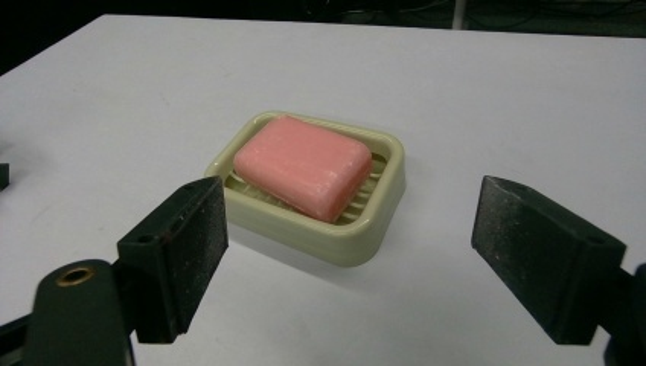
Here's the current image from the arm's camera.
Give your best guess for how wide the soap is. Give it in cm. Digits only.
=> 5.3
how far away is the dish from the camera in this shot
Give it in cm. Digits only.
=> 17.8
